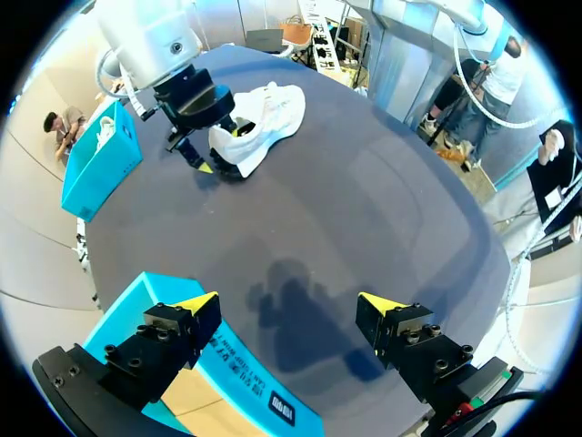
Looking at this photo, what's the depth of the spot at 161,180, in cm?
39.5
Estimate the distance between the camera and the sneaker at 264,114. Use cm.
31.9
How far away from the viewer does the spot at 424,137 sit, in cm?
132.2
Please report the distance between the lens and the spot at 214,78. Use cm.
54.8
depth from camera for the spot at 250,320
Use cm.
29.2
